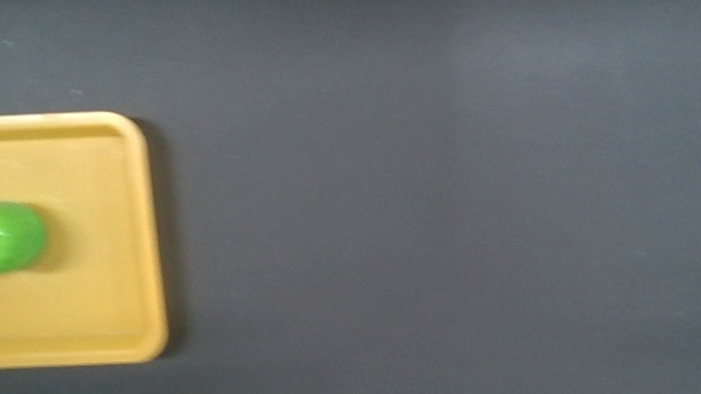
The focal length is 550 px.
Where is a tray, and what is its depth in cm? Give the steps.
Position in the image: (87, 306)
Edges: (29, 114), (39, 366)
Size in the image = √((39 − 29)² + (366 − 114)²) = 252 px
Real size ≈ 26.8 cm
Distance = focal length × real size / size in the image = 550 × 26.8 / 252 = 58.5 cm
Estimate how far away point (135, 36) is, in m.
0.556
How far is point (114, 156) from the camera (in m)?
0.575
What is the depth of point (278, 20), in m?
0.555
